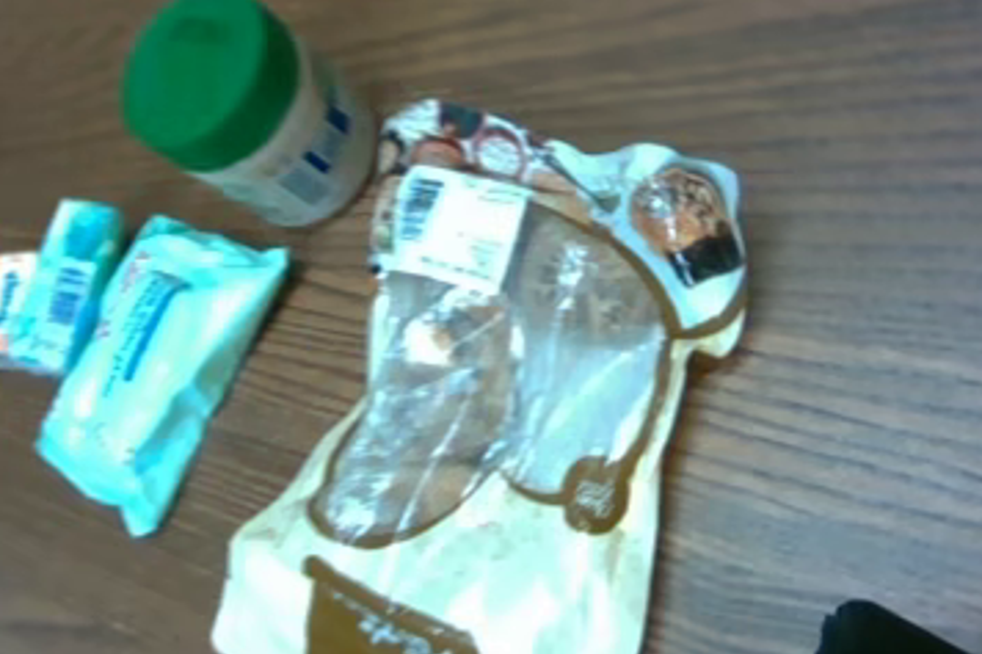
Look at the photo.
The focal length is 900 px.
Query: If the packet near (x=439, y=589) slides left in the image, does the sideways gap between it and the bottle near (x=244, y=109) get smaller? Return JSON.
Result: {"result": "yes"}
Query: If the wrist rolled 180 degrees so the camera is upside down, would the bottle near (x=244, y=109) show up to the left or right of the packet near (x=439, y=589)? Return JSON.
Result: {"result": "right"}
Query: Treated as a south-up map, would the packet near (x=439, y=589) lie to the north of the bottle near (x=244, y=109)? Return JSON.
Result: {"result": "yes"}
Query: Starting a slow upward pan at the bottom of the picture, which would a viewer see before the other: the bottle near (x=244, y=109) or the packet near (x=439, y=589)? Return JSON.
Result: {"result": "the packet"}
